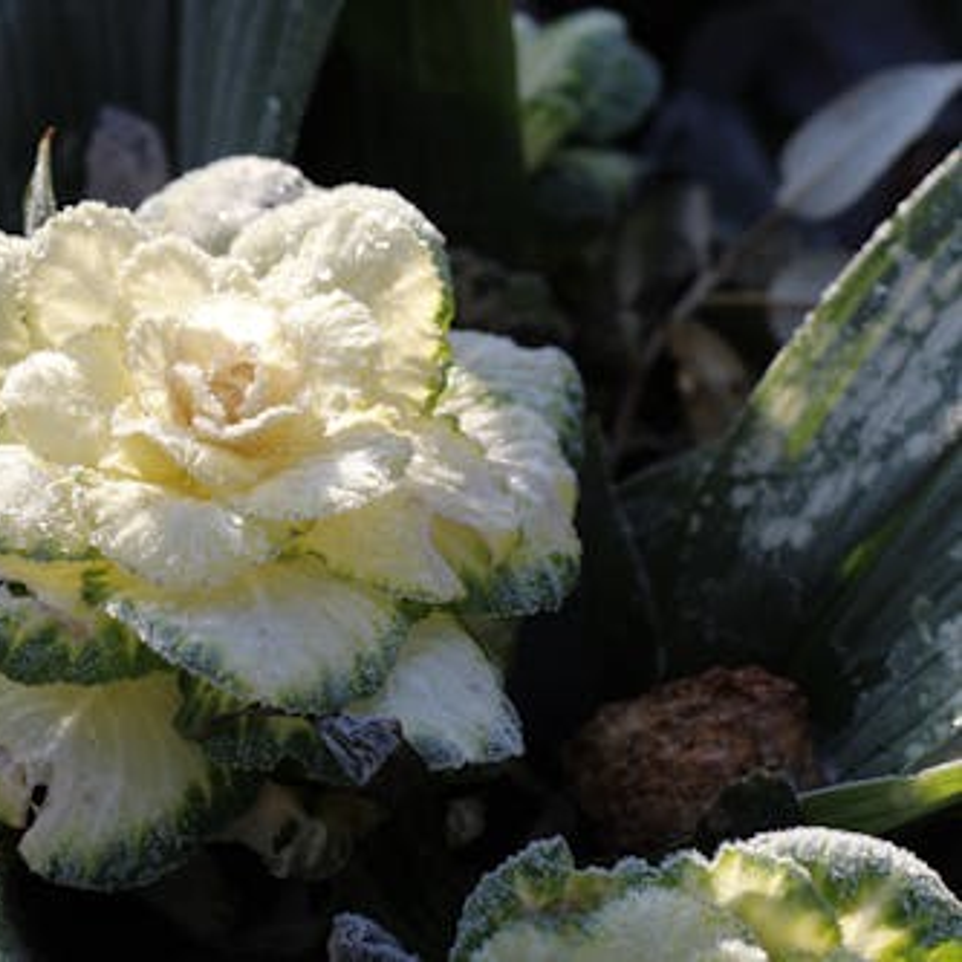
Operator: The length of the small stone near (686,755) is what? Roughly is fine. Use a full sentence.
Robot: The longest measurement of the small stone near (686,755) is around 50 mm.
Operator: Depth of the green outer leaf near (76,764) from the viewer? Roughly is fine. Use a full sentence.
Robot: Seen from the camera, the green outer leaf near (76,764) lies at a depth of 529 mm.
